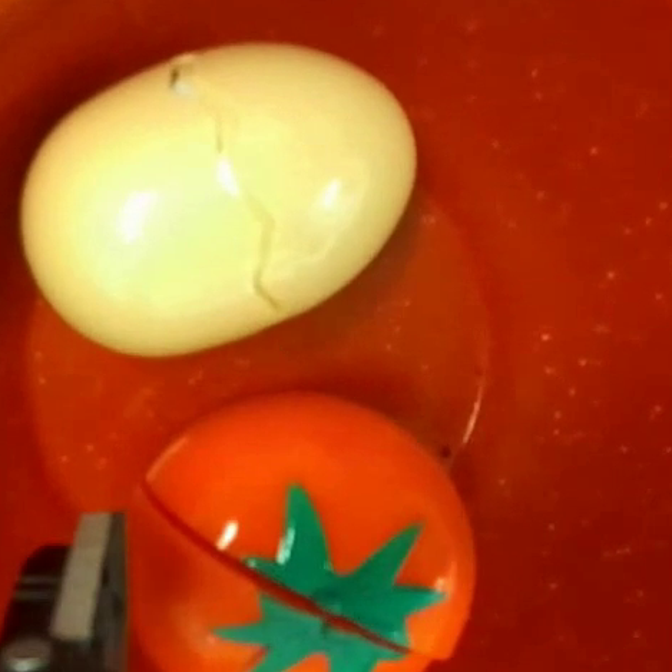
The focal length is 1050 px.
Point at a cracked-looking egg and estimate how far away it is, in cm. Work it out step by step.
Location: (218, 201)
Endpoints: (31, 274), (405, 113)
Apparent size = √((405 - 31)² + (274 - 113)²) = 407 px
Physical size ≈ 6.4 cm
Distance = focal length × physical size / apparent size = 1050 × 6.4 / 407 = 16.5 cm
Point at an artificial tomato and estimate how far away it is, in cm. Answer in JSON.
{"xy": [325, 576], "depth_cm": 16.8}
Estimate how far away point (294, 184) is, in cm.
15.7
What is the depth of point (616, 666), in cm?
18.5
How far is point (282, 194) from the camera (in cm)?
15.7
